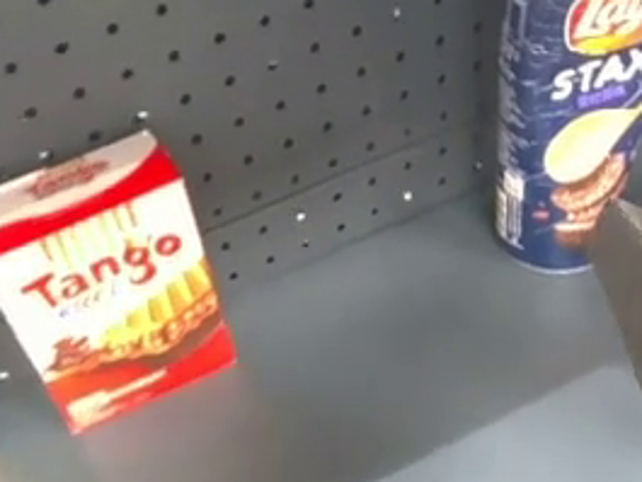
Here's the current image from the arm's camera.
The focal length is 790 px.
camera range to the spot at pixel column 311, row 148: 465mm
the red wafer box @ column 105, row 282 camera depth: 377mm
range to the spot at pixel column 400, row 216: 532mm
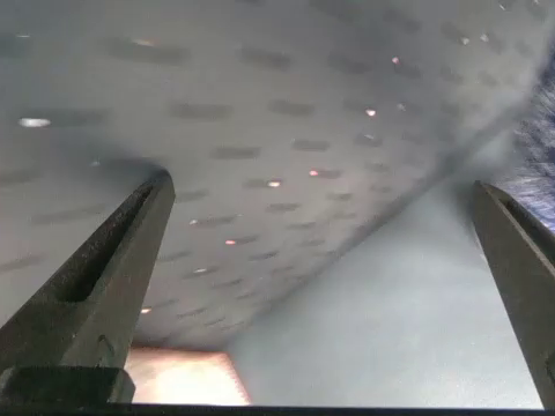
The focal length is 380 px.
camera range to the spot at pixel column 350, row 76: 142mm
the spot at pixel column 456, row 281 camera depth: 224mm
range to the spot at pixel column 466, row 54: 173mm
